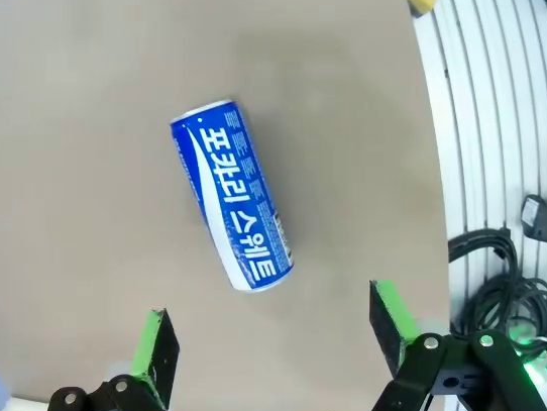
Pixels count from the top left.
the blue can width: 2 in
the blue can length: 5 in
